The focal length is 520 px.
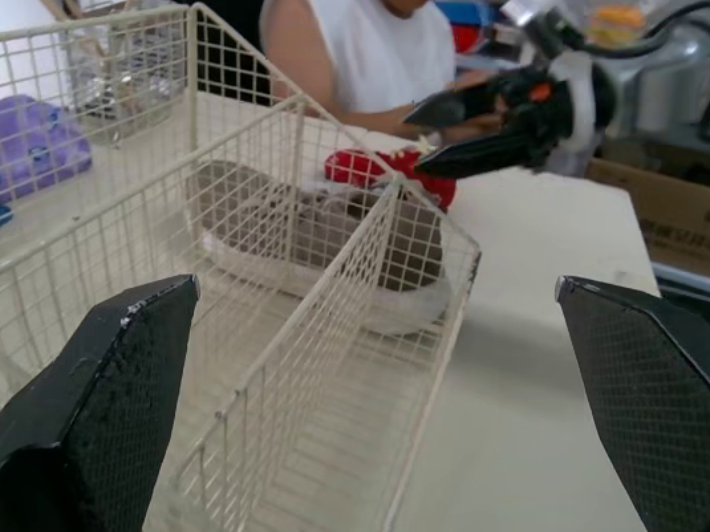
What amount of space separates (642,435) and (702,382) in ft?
0.055

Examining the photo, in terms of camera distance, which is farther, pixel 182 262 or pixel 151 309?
pixel 182 262

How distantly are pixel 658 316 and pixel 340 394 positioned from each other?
31.6 cm

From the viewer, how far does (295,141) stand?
355mm

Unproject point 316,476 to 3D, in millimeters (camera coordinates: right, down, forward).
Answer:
(-23, 128, 320)

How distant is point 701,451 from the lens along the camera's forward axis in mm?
65

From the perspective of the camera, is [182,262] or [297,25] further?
[297,25]

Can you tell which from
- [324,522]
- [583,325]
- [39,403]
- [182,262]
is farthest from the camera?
[182,262]

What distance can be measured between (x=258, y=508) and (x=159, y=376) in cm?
24.8

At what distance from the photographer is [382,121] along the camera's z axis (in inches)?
34.01

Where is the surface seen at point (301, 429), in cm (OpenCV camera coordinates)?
(-3.4, 10.5, 33.9)

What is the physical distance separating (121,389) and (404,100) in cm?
90.3

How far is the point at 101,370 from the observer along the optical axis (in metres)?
0.062

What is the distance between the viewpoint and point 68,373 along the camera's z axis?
63 millimetres

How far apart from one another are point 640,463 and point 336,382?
314 millimetres

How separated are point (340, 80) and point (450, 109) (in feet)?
1.625

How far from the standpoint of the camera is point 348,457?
0.336 metres

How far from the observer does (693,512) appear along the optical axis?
6.7 centimetres

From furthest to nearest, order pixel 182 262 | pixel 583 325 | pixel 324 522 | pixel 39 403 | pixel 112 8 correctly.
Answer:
1. pixel 112 8
2. pixel 182 262
3. pixel 324 522
4. pixel 583 325
5. pixel 39 403

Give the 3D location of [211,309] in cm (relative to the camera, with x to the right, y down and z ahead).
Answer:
(-11.3, 3.5, 41.2)

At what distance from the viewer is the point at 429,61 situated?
0.922 meters

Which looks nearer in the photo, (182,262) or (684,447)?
(684,447)

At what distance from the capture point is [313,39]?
2.703 feet
